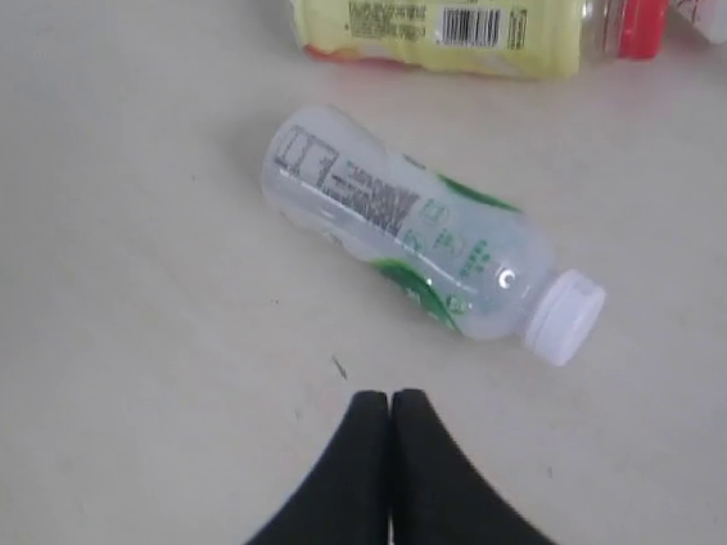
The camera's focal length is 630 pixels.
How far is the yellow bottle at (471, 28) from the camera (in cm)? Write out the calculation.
Real size ≈ 19.6 cm
Edges: (296, 28), (663, 28)
Apparent size = 663 - 296 = 367 px
Distance from the camera = focal length × real size / apparent size = 630 × 19.6 / 367 = 33.6 cm
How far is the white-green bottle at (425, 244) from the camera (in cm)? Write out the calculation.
Real size ≈ 5.5 cm
Edges: (400, 285), (462, 186)
Apparent size = √((462 - 400)² + (285 - 186)²) = 117 px
Distance from the camera = focal length × real size / apparent size = 630 × 5.5 / 117 = 29.6 cm
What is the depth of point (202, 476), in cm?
34.5
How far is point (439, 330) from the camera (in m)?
0.332
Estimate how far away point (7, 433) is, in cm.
39.1
